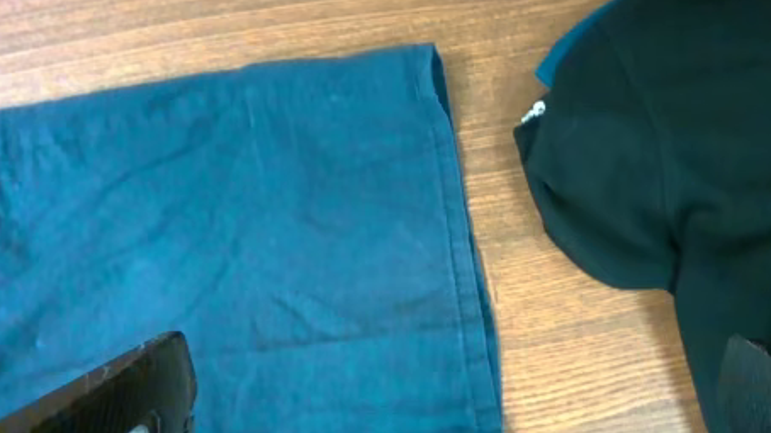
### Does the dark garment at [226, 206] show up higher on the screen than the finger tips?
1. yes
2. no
1. yes

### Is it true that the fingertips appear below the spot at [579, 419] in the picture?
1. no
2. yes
1. no

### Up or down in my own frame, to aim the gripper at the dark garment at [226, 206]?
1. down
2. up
1. down

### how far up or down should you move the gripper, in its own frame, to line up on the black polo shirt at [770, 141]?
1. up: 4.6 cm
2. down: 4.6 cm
2. down: 4.6 cm

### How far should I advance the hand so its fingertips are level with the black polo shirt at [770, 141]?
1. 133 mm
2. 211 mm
2. 211 mm

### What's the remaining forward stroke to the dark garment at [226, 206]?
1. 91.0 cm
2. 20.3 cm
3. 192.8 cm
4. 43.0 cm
2. 20.3 cm

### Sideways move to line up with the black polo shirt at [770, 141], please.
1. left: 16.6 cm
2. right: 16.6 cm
2. right: 16.6 cm

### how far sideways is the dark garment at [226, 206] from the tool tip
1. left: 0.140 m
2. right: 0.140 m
1. left: 0.140 m

